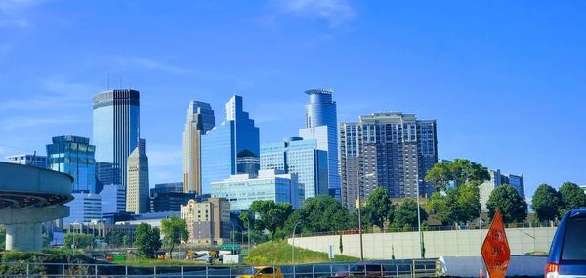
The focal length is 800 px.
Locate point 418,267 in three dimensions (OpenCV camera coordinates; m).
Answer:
(8.94, 9.15, 56.94)

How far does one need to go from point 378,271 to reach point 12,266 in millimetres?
26592

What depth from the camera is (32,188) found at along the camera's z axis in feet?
182

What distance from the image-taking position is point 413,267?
160 ft

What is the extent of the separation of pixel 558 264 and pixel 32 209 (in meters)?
71.0

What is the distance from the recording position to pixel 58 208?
7756cm

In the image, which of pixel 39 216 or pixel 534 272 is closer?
pixel 534 272

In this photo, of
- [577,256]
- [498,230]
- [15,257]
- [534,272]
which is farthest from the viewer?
[15,257]

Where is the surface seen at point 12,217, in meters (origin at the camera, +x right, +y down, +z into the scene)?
(-26.50, 7.42, 75.44)

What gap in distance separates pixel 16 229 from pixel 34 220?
76.5 inches

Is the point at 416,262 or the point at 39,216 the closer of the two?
the point at 416,262

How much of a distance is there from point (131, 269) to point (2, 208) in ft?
45.5

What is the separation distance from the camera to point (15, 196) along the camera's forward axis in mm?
59844

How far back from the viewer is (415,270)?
49.8 m

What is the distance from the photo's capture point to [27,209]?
75.8m

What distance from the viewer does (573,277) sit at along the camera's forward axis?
36.5 ft

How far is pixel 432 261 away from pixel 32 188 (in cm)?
2798

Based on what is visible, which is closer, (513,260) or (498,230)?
(498,230)

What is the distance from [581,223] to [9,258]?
59.7 m

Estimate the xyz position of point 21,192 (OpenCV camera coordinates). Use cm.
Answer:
(-1832, 360, 5403)

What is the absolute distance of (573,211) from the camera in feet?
38.5

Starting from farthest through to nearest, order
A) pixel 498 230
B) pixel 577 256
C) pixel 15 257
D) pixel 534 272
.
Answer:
pixel 15 257
pixel 534 272
pixel 498 230
pixel 577 256

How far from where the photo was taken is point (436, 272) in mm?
51344
